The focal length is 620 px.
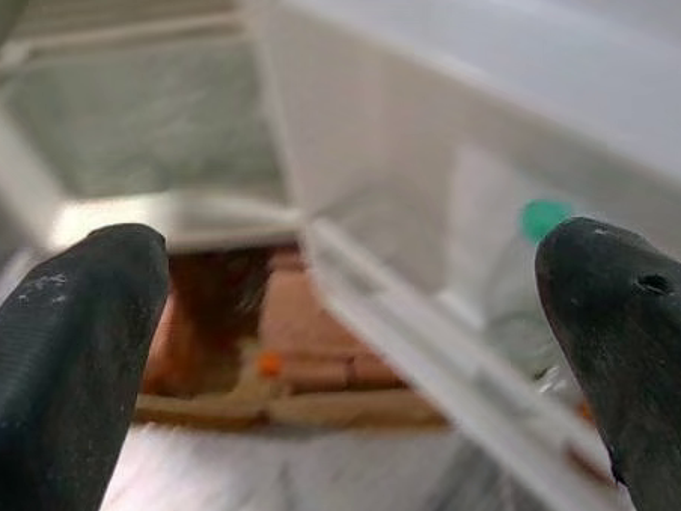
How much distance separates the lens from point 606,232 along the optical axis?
92 mm

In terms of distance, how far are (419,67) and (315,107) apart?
16.8 centimetres

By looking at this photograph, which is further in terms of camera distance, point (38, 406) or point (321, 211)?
point (321, 211)

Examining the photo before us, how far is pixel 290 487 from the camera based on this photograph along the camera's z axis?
83.0 centimetres

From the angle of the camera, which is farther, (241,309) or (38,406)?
(241,309)

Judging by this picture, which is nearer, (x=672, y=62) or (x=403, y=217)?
(x=672, y=62)

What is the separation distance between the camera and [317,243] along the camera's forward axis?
0.546 m

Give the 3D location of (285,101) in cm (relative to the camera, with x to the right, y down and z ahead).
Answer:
(-4.1, -11.3, 44.8)

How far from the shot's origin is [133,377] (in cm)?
8.6

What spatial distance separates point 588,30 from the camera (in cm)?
27.5

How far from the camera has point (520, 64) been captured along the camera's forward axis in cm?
28.0

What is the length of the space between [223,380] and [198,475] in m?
0.134

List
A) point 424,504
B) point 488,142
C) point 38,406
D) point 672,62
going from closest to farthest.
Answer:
point 38,406 < point 672,62 < point 488,142 < point 424,504

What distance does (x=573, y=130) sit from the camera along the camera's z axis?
25.5 centimetres

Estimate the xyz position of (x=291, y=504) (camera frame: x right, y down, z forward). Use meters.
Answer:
(-0.065, 0.324, 0.818)

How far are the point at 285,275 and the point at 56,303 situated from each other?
2.391ft

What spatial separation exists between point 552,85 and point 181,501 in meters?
0.753

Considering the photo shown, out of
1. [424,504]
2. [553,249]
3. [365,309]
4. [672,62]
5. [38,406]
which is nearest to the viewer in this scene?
[38,406]

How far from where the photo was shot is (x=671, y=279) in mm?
74

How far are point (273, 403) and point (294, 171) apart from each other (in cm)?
42.4

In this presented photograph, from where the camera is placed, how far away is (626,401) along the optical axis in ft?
0.262

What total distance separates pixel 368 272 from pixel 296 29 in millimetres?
200

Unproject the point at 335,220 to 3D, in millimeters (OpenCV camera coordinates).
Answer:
(-5, -31, 546)
